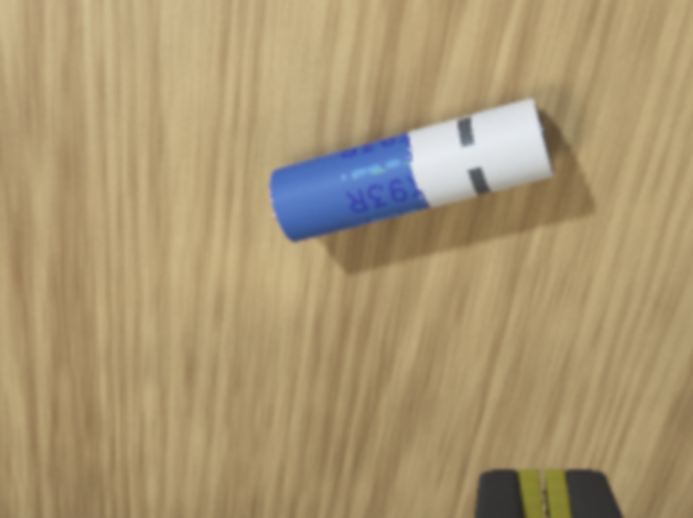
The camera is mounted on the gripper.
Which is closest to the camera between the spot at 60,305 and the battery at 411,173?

The nearer one is the battery at 411,173.

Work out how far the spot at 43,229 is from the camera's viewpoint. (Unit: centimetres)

It's roughly 19.4 cm from the lens.

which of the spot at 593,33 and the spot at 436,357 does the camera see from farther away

The spot at 436,357 is further.

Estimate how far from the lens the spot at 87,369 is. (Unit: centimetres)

It's 21.3 cm away.

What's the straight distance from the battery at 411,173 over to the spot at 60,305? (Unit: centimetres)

Looks like 8.6 cm.

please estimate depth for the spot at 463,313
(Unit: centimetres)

Its depth is about 19.4 cm.

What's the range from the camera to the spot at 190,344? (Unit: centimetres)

It's about 20.6 cm away.

